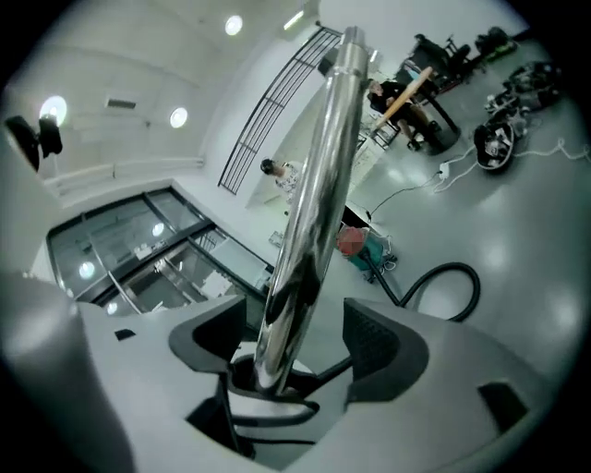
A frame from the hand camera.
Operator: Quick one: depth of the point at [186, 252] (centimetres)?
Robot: 250.0 centimetres.
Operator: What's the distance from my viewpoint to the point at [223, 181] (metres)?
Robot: 4.475 metres.
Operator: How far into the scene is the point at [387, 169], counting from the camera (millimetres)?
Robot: 2290 millimetres.
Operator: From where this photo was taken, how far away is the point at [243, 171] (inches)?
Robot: 165.7 inches.
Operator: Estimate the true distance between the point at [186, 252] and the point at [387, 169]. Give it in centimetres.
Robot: 440.9 centimetres.
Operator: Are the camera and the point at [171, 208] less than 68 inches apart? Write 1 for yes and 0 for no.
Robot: 0
